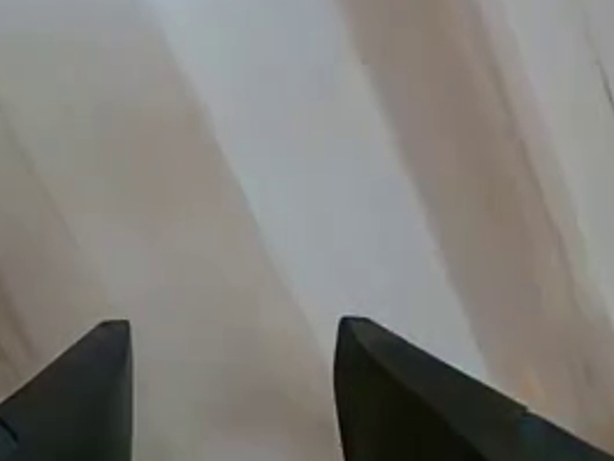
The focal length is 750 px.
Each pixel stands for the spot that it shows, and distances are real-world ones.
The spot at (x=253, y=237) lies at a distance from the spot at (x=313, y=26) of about 5.6 centimeters.
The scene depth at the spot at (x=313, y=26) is 19.3 centimeters.
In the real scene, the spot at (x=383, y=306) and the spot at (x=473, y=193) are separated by 4.1 centimeters, point to point.
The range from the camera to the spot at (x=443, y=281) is 22.8 centimeters.
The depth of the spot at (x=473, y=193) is 22.5 centimeters.
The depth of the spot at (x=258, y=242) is 20.1 centimeters.
